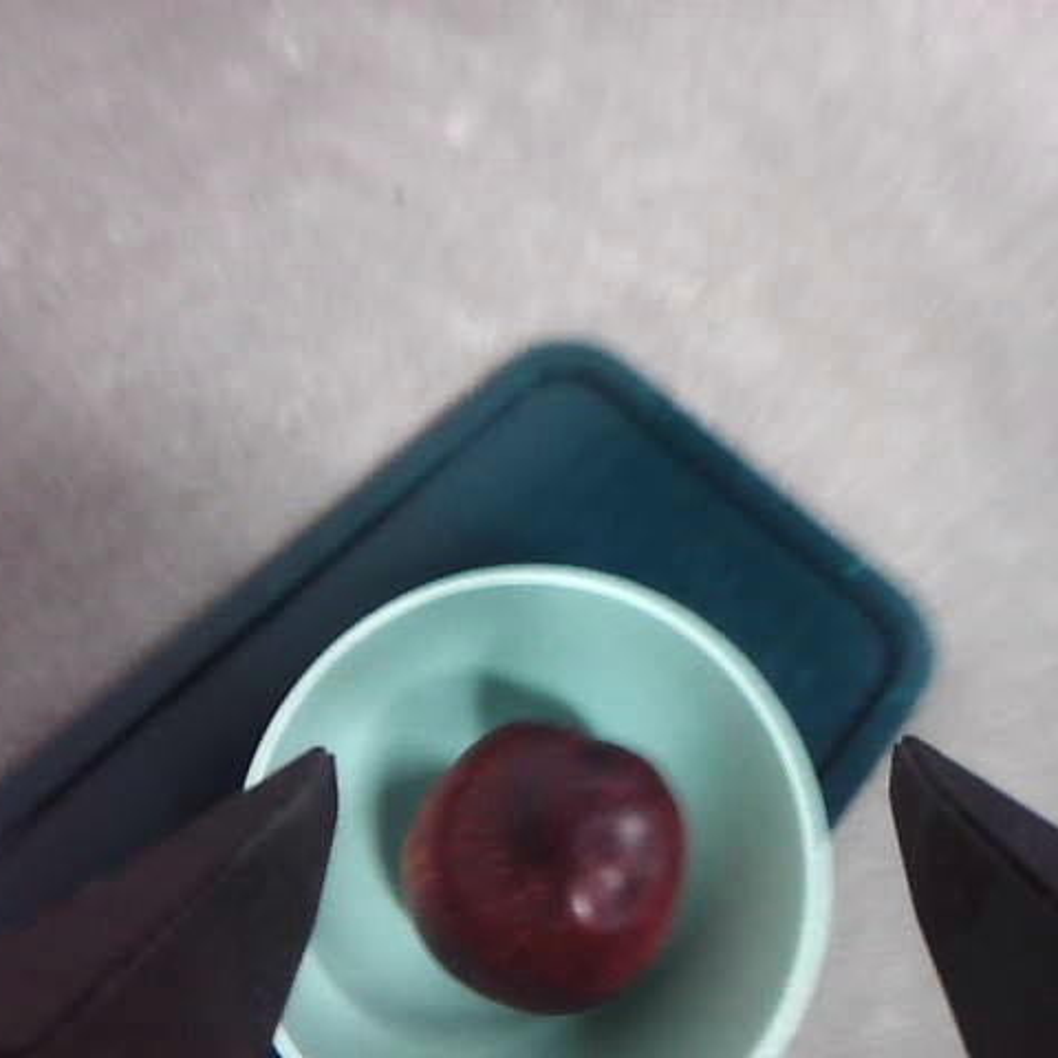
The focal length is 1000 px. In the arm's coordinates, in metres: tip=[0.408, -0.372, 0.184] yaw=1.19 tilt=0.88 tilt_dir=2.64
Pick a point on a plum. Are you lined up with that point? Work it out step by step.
Plum: at (541, 867)
Spot straight below the gripper: (558, 898)
Error right in the image ≈ -0.004 m
Error up in the image ≈ 0.006 m
Image right, in the arm's axes = (cos(yaw), sin(yaw)) = (cos(1.19), sin(1.19)) = (0.372, 0.928)
Image up, in the arm's axes = (-sin(yaw), cos(yaw)) = (-0.928, 0.372)
Move = error right × image right + error up × image up = -0.004 × (0.372, 0.928) + 0.006 × (-0.928, 0.372) = (-0.007, -0.001) m
New position = tip + move = (0.408, -0.372) + (-0.007, -0.001) = (0.401, -0.373) m
Length of the move = √((-0.007)² + (-0.001)²) = 0.007 m
Lined up (within 0.02 m)? 0.007 < 0.02, so yes
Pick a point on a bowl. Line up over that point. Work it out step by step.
Bowl: at (757, 884)
Spot straight below the gripper: (558, 898)
Error right in the image ≈ 0.048 m
Error up in the image ≈ 0.007 m
Image right, in the arm's axes = (cos(yaw), sin(yaw)) = (cos(1.19), sin(1.19)) = (0.372, 0.928)
Image up, in the arm's axes = (-sin(yaw), cos(yaw)) = (-0.928, 0.372)
Move = error right × image right + error up × image up = 0.048 × (0.372, 0.928) + 0.007 × (-0.928, 0.372) = (0.011, 0.047) m
New position = tip + move = (0.408, -0.372) + (0.011, 0.047) = (0.419, -0.325) m
Length of the move = √(0.011² + 0.047²) = 0.048 m
Lined up before moving (within 0.02 m)? 0.048 ≥ 0.02, so no
